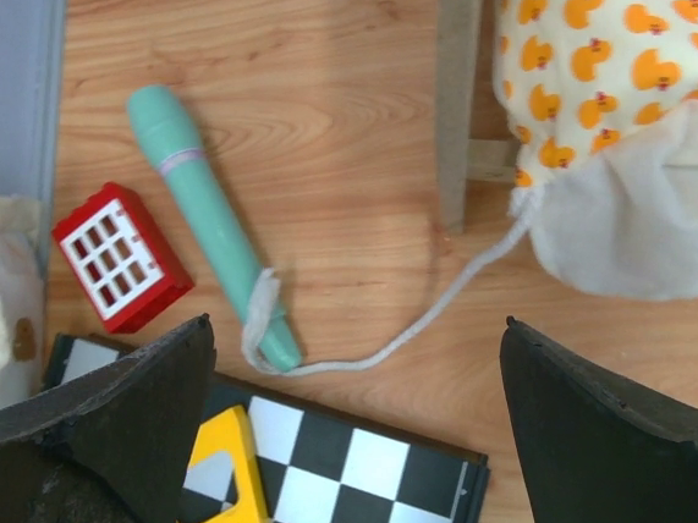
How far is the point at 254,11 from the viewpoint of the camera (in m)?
0.432

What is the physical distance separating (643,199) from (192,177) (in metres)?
0.293

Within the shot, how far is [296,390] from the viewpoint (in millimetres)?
382

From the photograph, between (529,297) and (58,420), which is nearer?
(58,420)

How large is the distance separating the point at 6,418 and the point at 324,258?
0.315 meters

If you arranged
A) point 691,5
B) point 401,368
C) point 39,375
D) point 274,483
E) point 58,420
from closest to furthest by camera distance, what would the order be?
point 58,420 < point 691,5 < point 274,483 < point 401,368 < point 39,375

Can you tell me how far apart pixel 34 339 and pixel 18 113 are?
216mm

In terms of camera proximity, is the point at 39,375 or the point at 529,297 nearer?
the point at 529,297

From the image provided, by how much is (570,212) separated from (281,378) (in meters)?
0.237

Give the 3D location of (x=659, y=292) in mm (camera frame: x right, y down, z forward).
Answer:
(147, 15, 245)

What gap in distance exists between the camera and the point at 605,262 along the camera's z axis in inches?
9.78

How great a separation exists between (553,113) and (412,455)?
21.5cm

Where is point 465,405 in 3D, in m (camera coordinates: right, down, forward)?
(0.079, 0.098, 0.357)

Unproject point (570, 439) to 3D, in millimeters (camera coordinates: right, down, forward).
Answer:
(42, 34, 98)

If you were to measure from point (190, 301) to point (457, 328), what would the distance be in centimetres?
20.3

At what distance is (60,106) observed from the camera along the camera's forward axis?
45.9 cm

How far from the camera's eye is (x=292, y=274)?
0.396 meters

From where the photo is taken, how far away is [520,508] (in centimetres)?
34.1

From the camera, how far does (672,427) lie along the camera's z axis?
0.249 feet

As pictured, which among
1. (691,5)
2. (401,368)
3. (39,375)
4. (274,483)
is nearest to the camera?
(691,5)

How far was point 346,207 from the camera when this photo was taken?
39.4 centimetres

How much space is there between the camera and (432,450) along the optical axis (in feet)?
1.057
